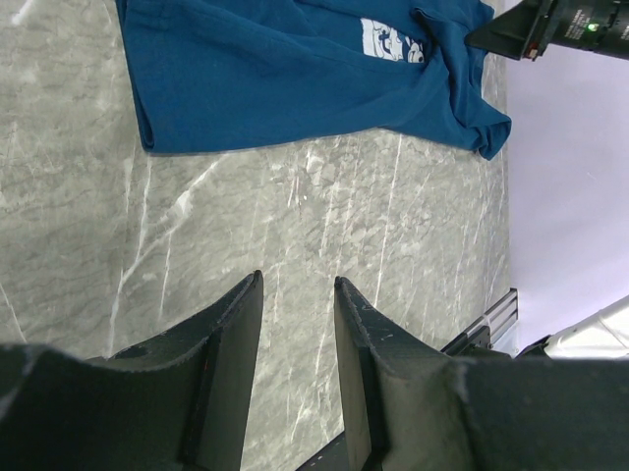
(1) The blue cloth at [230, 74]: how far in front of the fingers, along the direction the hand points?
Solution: ~193 mm
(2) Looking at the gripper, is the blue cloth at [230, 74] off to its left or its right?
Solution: Left
